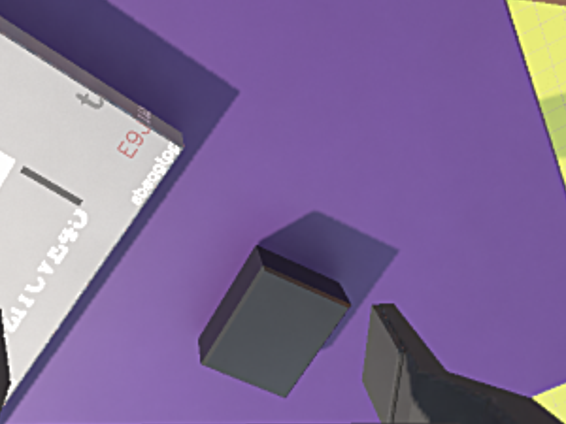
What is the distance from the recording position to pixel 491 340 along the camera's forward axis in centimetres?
30.6

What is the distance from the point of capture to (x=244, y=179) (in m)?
0.25

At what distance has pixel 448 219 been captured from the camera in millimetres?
276

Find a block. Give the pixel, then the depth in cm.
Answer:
[272,323], 25.6 cm

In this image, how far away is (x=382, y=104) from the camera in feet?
0.82

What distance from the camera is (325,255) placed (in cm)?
27.3
